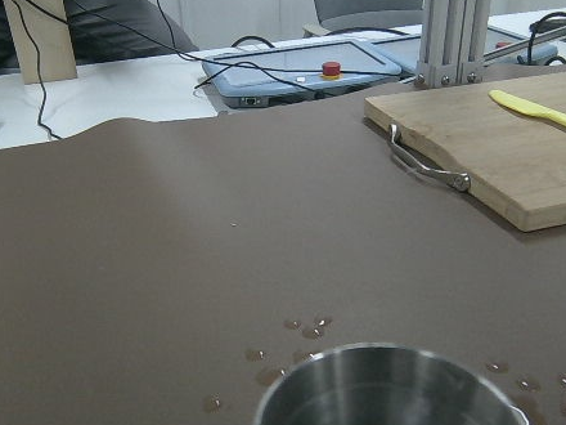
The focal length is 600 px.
How far does the camera sit from the spot at pixel (300, 424) (m)? ~0.114 m.
Say how far the spot at pixel (134, 336) is from the spot at pixel (300, 424). Give it in m. ~0.205 m.
How far does the camera sit from the spot at pixel (461, 92) (m)? ~0.575 m.
Give the 3D distance separating the spot at pixel (268, 326) and the spot at pixel (459, 345). Give it in m. ~0.095 m.
Estimate the camera's range to the spot at pixel (459, 345). Give it in m. ~0.289 m.
Estimate how far from the lens the spot at pixel (387, 115) is. Give it in m. ~0.526 m.
Is the spot at pixel (268, 326) more than 0.1 m from where the picture was taken? Yes.
Would you say the spot at pixel (422, 108) is behind the spot at pixel (134, 336), depth-wise, from the camera's view? Yes.
